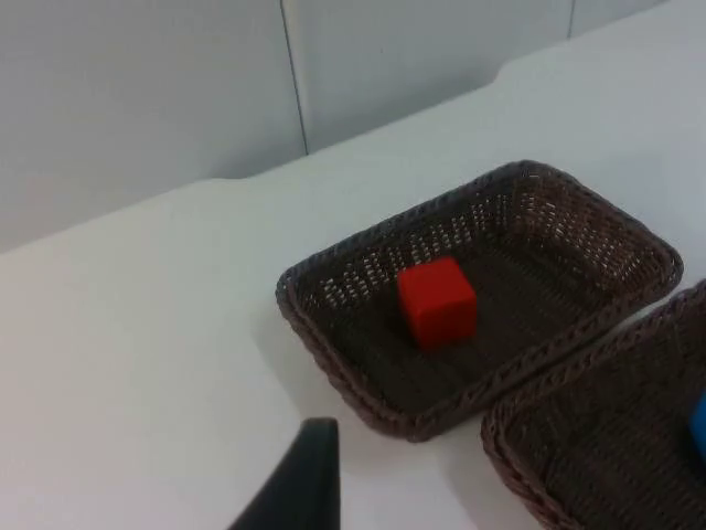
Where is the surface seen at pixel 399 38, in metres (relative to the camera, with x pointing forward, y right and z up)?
(0.797, 0.050, 0.281)

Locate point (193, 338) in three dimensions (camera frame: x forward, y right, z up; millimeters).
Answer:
(612, -148, -55)

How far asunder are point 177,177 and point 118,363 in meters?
0.247

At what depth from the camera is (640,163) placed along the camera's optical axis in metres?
0.736

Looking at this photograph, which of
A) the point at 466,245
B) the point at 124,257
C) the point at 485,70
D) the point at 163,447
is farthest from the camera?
the point at 485,70

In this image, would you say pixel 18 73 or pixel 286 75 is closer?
pixel 18 73

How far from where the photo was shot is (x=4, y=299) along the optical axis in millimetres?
665

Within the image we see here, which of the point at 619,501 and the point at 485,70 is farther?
the point at 485,70

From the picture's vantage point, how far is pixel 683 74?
85.3 cm

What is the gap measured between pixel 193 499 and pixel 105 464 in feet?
0.267

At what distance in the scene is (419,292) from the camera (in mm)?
537

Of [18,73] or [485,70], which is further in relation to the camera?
[485,70]

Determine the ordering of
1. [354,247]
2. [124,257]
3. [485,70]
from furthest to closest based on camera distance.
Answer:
[485,70] → [124,257] → [354,247]

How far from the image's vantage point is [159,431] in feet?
1.794

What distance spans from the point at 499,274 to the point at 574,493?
0.695 feet

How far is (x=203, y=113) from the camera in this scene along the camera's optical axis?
726 mm

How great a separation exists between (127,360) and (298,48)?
37.5 cm

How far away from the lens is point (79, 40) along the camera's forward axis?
2.026 feet

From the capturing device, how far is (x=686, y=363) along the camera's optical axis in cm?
53.3

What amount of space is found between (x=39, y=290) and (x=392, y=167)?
1.278 ft

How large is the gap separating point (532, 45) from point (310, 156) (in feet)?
1.169

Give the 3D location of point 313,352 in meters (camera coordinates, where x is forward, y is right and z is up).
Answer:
(0.503, -0.032, -0.056)

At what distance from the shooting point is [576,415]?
1.635 feet
